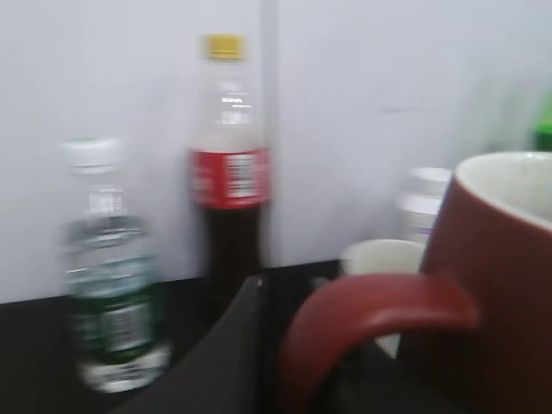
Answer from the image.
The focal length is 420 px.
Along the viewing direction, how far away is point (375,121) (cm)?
That's 44.5 cm.
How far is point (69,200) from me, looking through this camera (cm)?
About 38.3 cm from the camera.
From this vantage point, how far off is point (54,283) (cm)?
Estimated at 40.1 cm.
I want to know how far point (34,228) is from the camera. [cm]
About 38.2 cm from the camera.
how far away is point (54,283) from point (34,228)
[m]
About 0.057 m apart.
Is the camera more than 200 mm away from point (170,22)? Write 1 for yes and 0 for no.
1
